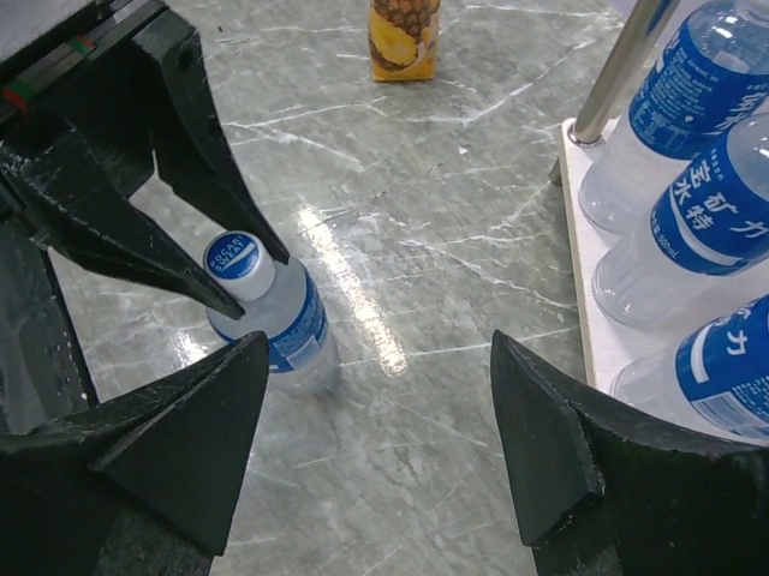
To reach the bottle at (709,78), what x, y, z offset in millimetres should be added to the fingertip position? Axes are the camera's: x right, y down, z forward. [178, -131, 106]
